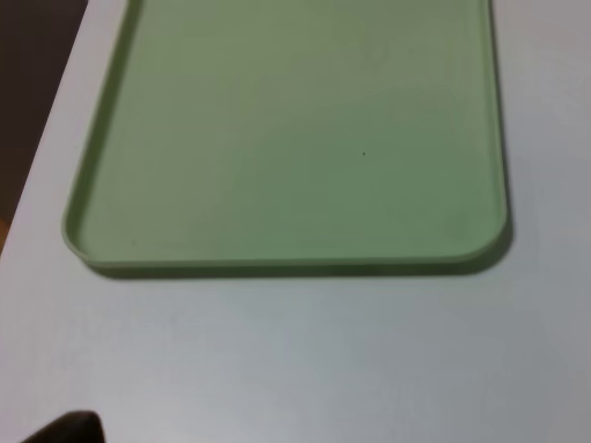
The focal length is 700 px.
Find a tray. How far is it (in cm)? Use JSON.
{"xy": [286, 139], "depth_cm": 41.8}
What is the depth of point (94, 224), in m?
0.395
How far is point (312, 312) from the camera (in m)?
0.367
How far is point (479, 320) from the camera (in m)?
0.360
